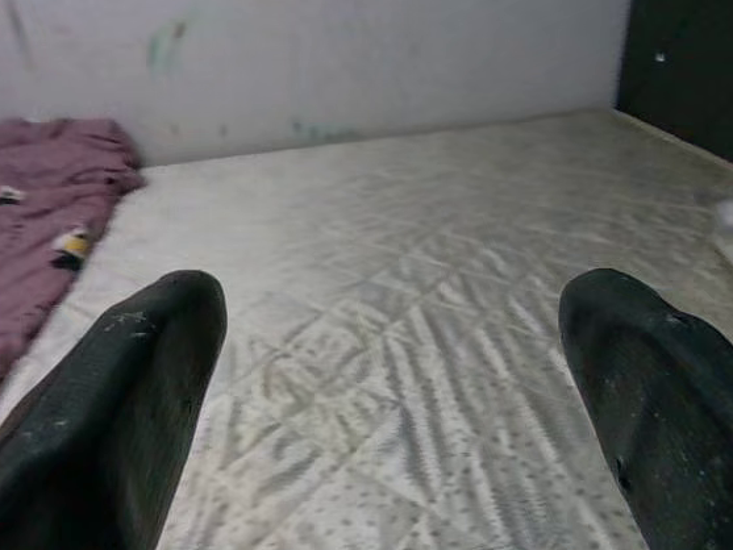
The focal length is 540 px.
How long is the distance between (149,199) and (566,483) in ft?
3.205

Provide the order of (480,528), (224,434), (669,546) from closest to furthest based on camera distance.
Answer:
(669,546) → (480,528) → (224,434)

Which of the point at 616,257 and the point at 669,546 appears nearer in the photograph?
the point at 669,546

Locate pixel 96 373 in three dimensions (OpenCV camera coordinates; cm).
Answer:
(-3.3, 1.2, 6.6)

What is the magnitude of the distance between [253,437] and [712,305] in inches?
23.90

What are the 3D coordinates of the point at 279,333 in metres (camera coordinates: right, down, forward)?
(-0.117, 0.079, 0.724)

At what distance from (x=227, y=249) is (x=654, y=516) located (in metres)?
0.901

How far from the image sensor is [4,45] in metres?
1.156

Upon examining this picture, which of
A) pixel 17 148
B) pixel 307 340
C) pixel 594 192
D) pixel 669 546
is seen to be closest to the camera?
pixel 669 546

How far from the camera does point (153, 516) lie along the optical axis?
7.5cm

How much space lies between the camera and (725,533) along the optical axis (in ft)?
0.205

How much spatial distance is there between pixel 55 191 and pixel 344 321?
0.732 meters

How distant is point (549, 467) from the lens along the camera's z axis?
517 mm

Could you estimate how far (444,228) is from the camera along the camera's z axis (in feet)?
3.060

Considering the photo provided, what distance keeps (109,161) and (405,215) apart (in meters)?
0.676

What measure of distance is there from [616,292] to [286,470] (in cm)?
50.5

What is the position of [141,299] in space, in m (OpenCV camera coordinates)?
(-0.035, 0.004, 0.083)

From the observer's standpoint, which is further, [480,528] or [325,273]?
[325,273]

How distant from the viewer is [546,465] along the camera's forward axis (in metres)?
0.520

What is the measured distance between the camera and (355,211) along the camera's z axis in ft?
3.318

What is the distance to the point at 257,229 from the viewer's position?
38.58 inches

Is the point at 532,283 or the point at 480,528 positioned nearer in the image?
the point at 480,528

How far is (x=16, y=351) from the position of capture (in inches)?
28.41
